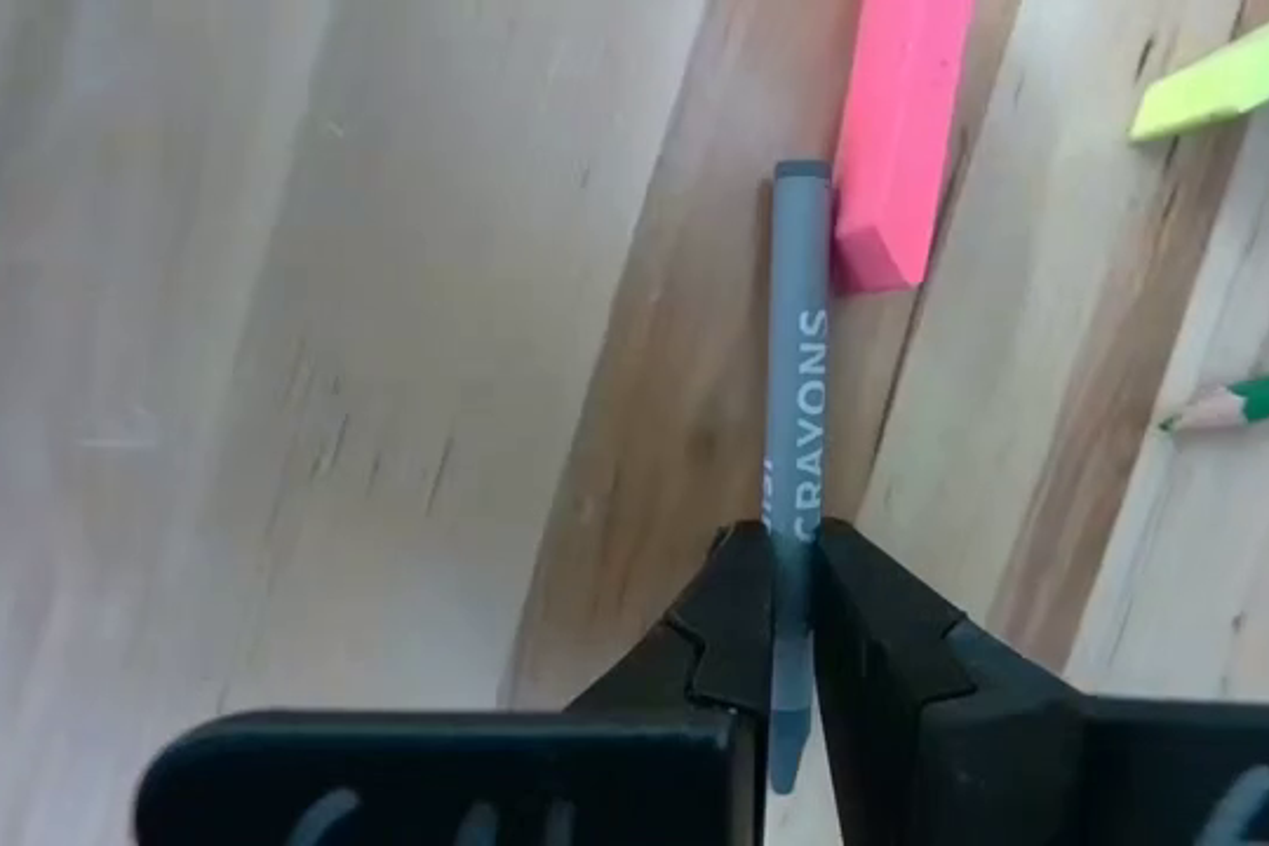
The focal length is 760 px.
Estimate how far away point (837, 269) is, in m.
0.105
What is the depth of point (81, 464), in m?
0.096
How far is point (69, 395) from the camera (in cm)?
9.4
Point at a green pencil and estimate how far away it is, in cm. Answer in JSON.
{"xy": [1263, 398], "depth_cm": 12.2}
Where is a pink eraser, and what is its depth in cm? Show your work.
Pixel: (875, 177)
Edge pixels: (842, 134), (946, 151)
Size in pixels = √((946 − 842)² + (151 − 134)²) = 105 px
True size ≈ 1.4 cm
Distance from the camera = focal length × true size ÷ size in pixels = 760 × 1.4 ÷ 105 = 10.1 cm
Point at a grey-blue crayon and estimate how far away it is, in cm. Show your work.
Pixel: (802, 177)
Edge pixels: (784, 793), (803, 161)
Size in pixels = √((803 − 784)² + (793 − 161)²) = 632 px
True size ≈ 8.5 cm
Distance from the camera = focal length × true size ÷ size in pixels = 760 × 8.5 ÷ 632 = 10.2 cm
